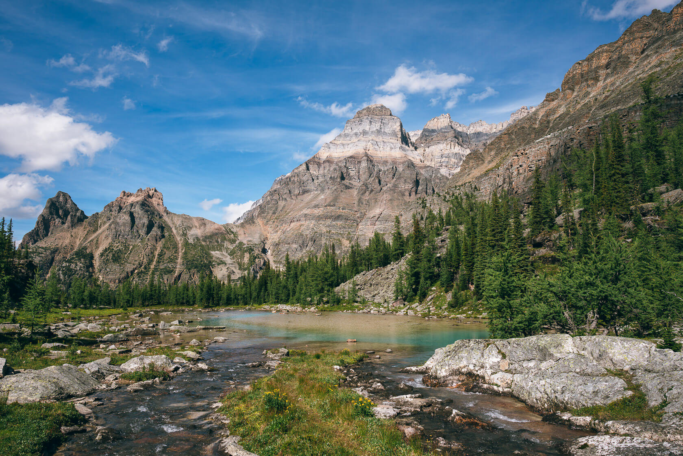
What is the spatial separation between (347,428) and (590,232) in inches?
3230

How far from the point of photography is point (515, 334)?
34.0m

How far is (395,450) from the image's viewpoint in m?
13.4

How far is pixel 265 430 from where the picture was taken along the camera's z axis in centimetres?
1502

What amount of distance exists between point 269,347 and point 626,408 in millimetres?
38763

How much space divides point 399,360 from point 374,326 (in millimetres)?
32979

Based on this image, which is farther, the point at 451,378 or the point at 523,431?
the point at 451,378

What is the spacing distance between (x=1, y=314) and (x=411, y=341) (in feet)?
190

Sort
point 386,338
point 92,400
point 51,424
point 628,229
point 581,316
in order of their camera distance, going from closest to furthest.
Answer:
1. point 51,424
2. point 92,400
3. point 581,316
4. point 386,338
5. point 628,229

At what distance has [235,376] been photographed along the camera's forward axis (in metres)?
28.8

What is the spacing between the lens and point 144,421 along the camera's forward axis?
1786 centimetres

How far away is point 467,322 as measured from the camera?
6862cm

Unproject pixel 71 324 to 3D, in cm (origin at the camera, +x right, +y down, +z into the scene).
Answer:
(-5610, 2000, 6456)

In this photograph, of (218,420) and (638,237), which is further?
(638,237)

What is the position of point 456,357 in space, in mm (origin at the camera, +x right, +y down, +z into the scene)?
(10529, 11829, 28359)

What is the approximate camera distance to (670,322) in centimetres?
2970

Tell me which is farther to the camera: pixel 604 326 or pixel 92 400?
pixel 604 326

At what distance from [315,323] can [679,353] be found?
66.4 meters

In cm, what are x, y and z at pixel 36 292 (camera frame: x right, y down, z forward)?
(-4193, 887, 4272)

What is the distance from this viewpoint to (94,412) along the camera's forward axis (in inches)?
742

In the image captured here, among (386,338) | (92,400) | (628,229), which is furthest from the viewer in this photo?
(628,229)

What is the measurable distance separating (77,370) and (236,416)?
16065 mm

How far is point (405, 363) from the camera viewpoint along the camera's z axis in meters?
34.4
